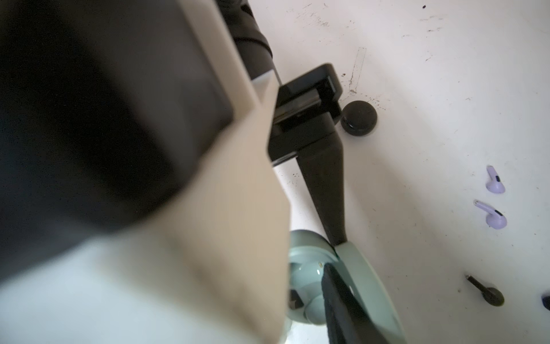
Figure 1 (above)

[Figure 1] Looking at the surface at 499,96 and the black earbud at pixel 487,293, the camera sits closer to the black earbud at pixel 487,293.
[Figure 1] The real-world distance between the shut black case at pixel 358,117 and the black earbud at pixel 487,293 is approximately 22.8 centimetres.
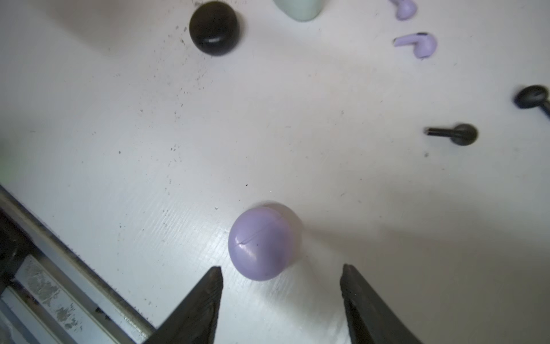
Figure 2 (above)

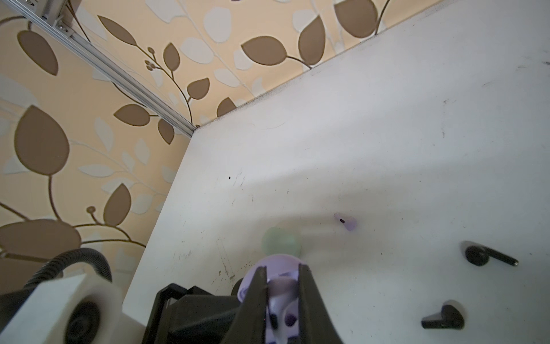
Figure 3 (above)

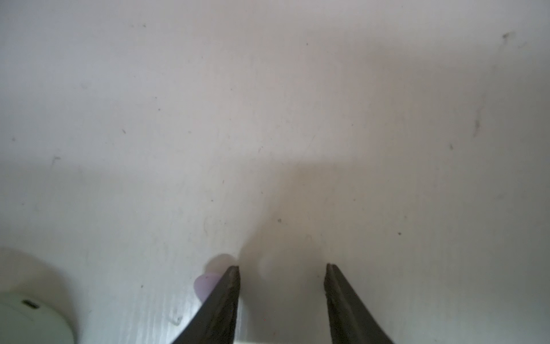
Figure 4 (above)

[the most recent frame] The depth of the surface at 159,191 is 10.3 centimetres.
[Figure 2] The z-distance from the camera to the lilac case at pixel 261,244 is 13.7 centimetres.
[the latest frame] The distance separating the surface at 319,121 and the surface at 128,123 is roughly 10.6 centimetres.
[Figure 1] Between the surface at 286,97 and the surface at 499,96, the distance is 36.8 centimetres.
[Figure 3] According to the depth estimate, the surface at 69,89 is 50.4 centimetres from the camera.
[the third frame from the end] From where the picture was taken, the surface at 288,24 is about 19.4 centimetres away.
